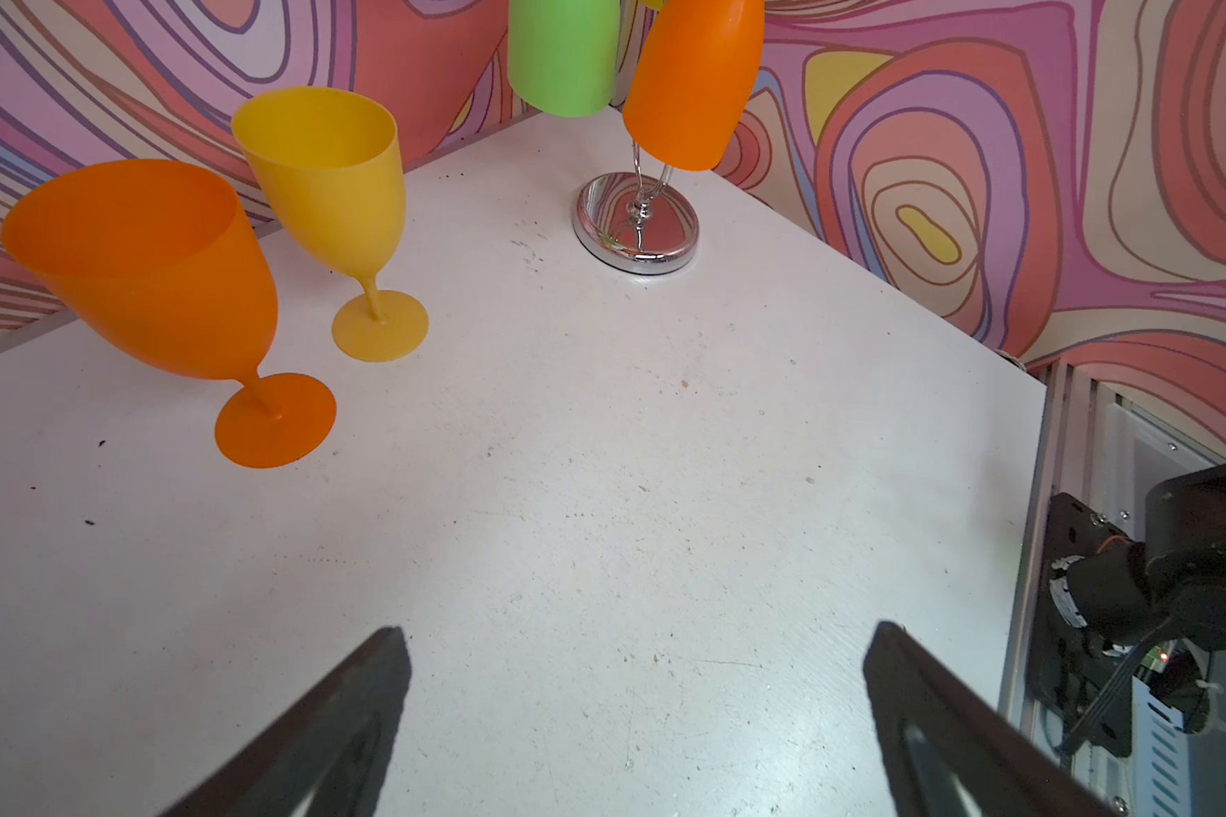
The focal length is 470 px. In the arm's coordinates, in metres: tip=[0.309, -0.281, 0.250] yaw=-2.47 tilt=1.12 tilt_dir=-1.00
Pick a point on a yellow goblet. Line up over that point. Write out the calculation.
Yellow goblet: at (314, 135)
Going straight down, the gripper lands at: (548, 733)
Error right in the picture ≈ -0.188 m
Error up in the picture ≈ 0.292 m
Picture right, in the arm's axes = (cos(yaw), sin(yaw)) = (cos(-2.47), sin(-2.47)) = (-0.783, -0.622)
Picture up, in the arm's axes = (-sin(yaw), cos(yaw)) = (0.622, -0.783)
Move = error right × picture right + error up × picture up = -0.188 × (-0.783, -0.622) + 0.292 × (0.622, -0.783) = (0.329, -0.112) m
New position = tip + move = (0.309, -0.281) + (0.329, -0.112) = (0.638, -0.393) m
Distance to move = √(0.329² + (-0.112)²) = 0.348 m
Lined up to begin with (within 0.02 m)? 0.348 ≥ 0.02, so no
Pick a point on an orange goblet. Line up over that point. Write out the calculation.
Orange goblet: at (132, 234)
Going straight down, the gripper lands at: (548, 733)
Error right in the picture ≈ -0.239 m
Error up in the picture ≈ 0.191 m
Picture right, in the arm's axes = (cos(yaw), sin(yaw)) = (cos(-2.47), sin(-2.47)) = (-0.783, -0.622)
Picture up, in the arm's axes = (-sin(yaw), cos(yaw)) = (0.622, -0.783)
Move = error right × picture right + error up × picture up = -0.239 × (-0.783, -0.622) + 0.191 × (0.622, -0.783) = (0.306, -0.001) m
New position = tip + move = (0.309, -0.281) + (0.306, -0.001) = (0.615, -0.282) m
Distance to move = √(0.306² + (-0.001)²) = 0.306 m
Lined up to begin with (within 0.02 m)? 0.306 ≥ 0.02, so no
